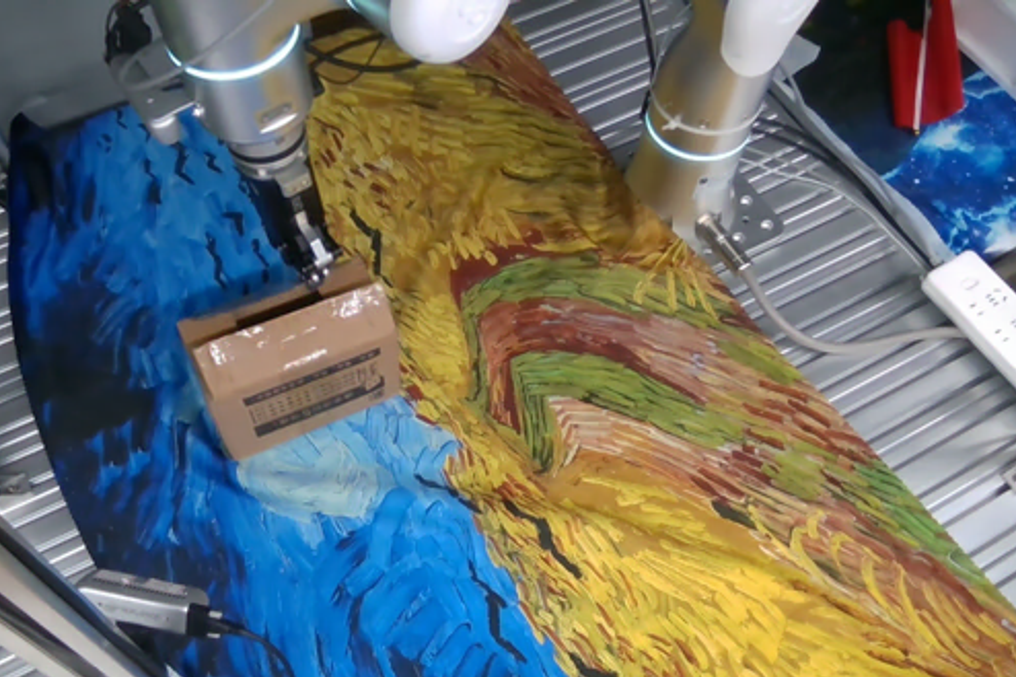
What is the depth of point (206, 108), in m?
0.73
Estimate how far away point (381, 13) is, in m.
0.64
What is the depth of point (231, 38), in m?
0.66
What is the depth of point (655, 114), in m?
1.10
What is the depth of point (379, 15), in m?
0.64
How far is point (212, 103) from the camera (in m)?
0.72
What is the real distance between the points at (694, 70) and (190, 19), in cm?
56.3
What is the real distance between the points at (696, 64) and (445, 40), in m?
0.45
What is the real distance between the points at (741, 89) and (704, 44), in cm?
6.9
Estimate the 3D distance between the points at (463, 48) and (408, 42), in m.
0.04
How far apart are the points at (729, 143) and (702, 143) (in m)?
0.03
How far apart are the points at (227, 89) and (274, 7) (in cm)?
7.8
